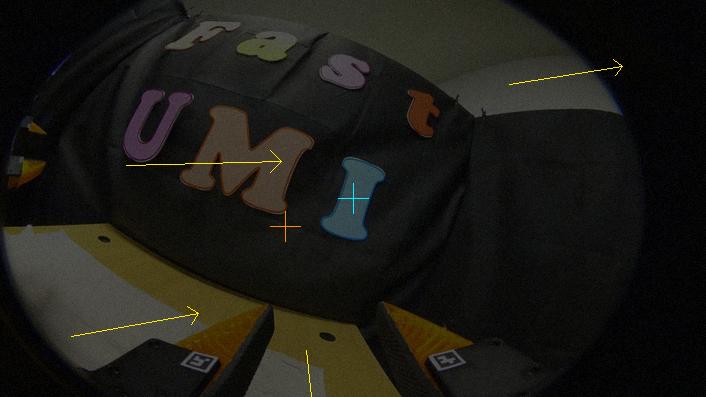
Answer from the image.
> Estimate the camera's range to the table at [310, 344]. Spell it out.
Four hundred thirty-six millimetres.
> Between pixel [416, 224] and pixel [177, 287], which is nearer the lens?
Pixel [177, 287].
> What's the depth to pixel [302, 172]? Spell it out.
Five hundred eighty-three millimetres.
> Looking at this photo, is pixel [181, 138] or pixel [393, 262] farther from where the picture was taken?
Pixel [393, 262].
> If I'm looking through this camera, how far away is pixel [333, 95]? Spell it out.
Six hundred thirty-three millimetres.
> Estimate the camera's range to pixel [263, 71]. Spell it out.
Five hundred twenty-six millimetres.
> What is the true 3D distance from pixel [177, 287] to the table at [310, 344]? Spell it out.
Four hundred three millimetres.
